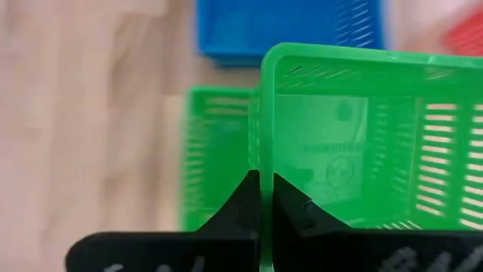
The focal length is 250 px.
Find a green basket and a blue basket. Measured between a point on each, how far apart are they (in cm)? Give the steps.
Green basket: pixel (215, 156), depth ≈ 22.6 cm
Blue basket: pixel (244, 26), depth ≈ 24.1 cm
Offset across the image ≈ 12.9 cm
Depth offset = 24.1 - 22.6 = 1.5 cm
Total distance = sqrt(offset across the image^2 + depth offset^2) = sqrt(12.9^2 + 1.5^2) = 13.0 cm
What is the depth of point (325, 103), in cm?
16.7
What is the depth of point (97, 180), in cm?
21.5
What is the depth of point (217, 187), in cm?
22.7
